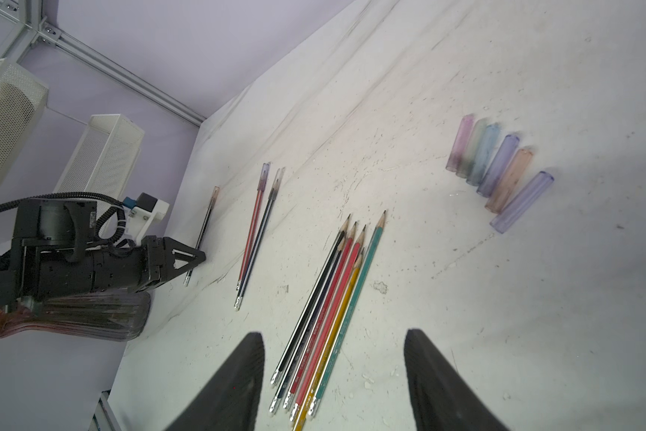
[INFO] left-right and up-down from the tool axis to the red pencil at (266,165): left by 4.5 inches / down by 2.2 inches
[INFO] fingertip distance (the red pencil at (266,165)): 14.5 inches
